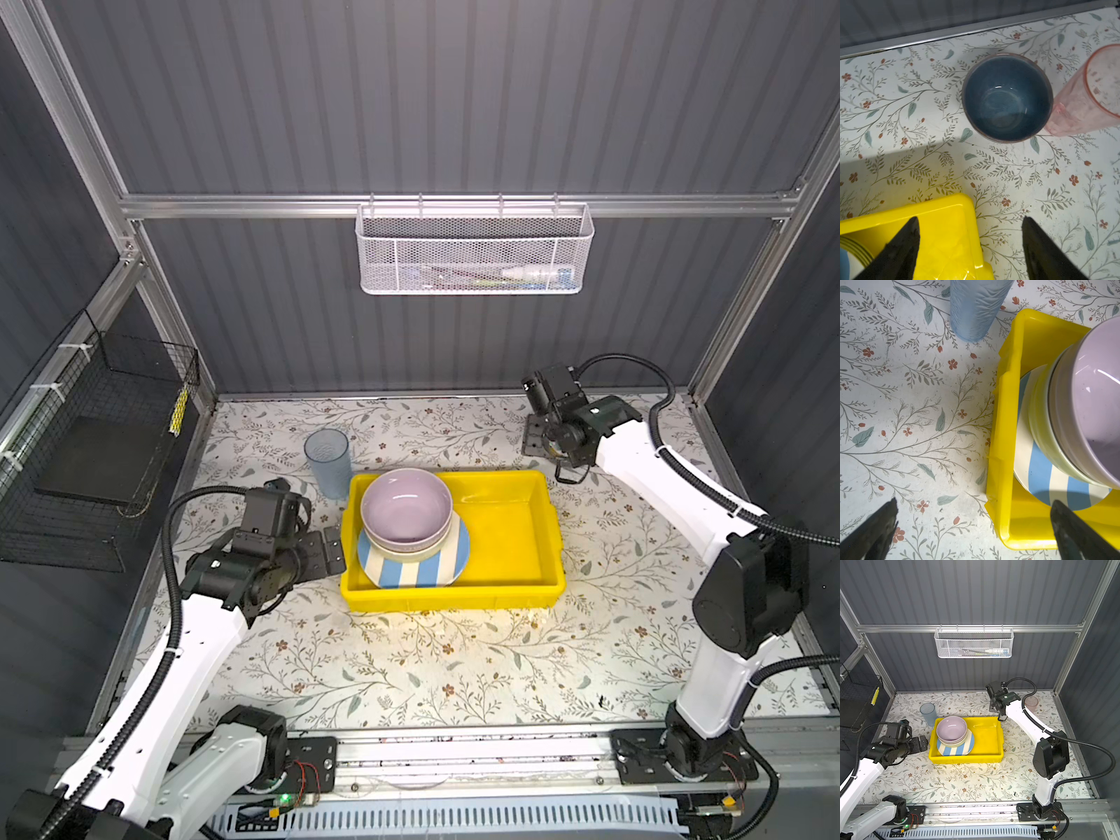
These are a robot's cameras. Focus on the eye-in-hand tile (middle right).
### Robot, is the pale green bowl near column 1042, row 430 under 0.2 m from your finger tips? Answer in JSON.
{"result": true}

